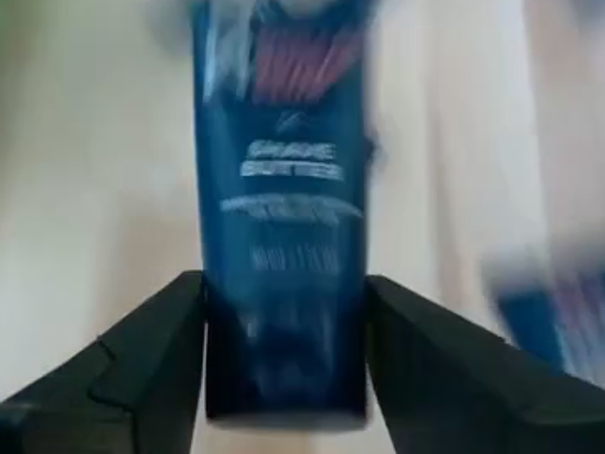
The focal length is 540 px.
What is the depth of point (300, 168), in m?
0.094
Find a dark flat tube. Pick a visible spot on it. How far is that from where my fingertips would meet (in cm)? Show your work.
Where the fingertips would meet: at (284, 295), depth ≈ 11.0 cm
Dark flat tube: at (284, 213), depth ≈ 9.2 cm
Forward = object depth - fingertip depth = 9.2 - 11.0 = -1.8 cm
Right of the fingertips ≈ -0.2 cm
Down from the fingertips ≈ -1.7 cm
Distance = √(forward² + right² + down²) = √((-1.8)² + (-0.2)² + (-1.7)²) = 2.5 cm
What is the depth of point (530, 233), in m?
0.217
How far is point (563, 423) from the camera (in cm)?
5.2
